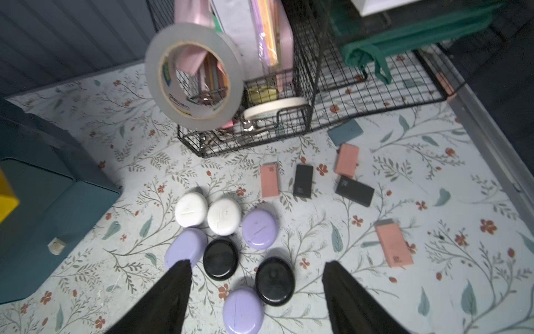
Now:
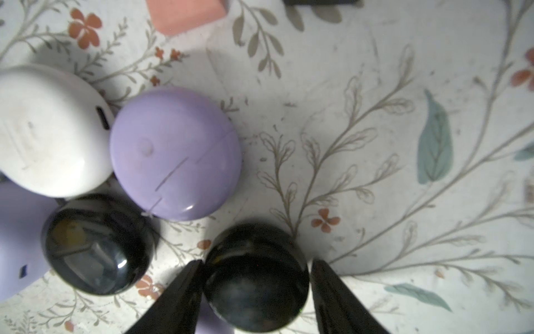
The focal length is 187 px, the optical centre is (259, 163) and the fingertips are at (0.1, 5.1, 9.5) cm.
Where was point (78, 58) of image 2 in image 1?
[235, 197]
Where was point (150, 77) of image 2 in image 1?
[254, 205]
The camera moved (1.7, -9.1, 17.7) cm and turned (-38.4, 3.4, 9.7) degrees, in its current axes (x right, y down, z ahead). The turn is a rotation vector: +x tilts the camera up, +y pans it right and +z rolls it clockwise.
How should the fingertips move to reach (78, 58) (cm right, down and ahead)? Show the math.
Same point in image 1: (235, 197)
Lens distortion: small
With the camera's turn undone = (235, 197) rotated by (38.4, -3.4, -9.7) degrees = (215, 69)
Disparity in x = 215 - 78 = 137 px
Pixels from centre = 215 - 259 = -44 px
Depth = (focal length × move right - pixels from centre × move ahead) / disparity = (187 × 1.7 - (-44) × 17.7) / 137 = (317.9 - (-778.8)) / 137 = 1096.7 / 137 = 8.0 cm
Right of the camera ≈ -7.8 cm
Down from the camera ≈ -4.2 cm
From the fingertips = (right, down, depth) - fingertips = (-7.8, -4.2, 8.0) - (0.1, 5.1, 9.5) = (-7.9, -9.3, -1.5) cm
Between the fingers? no
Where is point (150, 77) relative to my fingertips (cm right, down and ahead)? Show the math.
Same point in image 1: (254, 205)
Lens distortion: small
With the camera's turn undone = (254, 205) rotated by (38.4, -3.4, -9.7) degrees = (238, 75)
Disparity in x = 238 - 150 = 88 px
Pixels from centre = 238 - 259 = -21 px
Depth = (focal length × move right - pixels from centre × move ahead) / disparity = (187 × 1.7 - (-21) × 17.7) / 88 = (317.9 - (-371.7)) / 88 = 689.6 / 88 = 7.8 cm
Right of the camera ≈ -4.5 cm
Down from the camera ≈ -3.4 cm
From the fingertips = (right, down, depth) - fingertips = (-4.5, -3.4, 7.8) - (0.1, 5.1, 9.5) = (-4.6, -8.5, -1.7) cm
Between the fingers? no
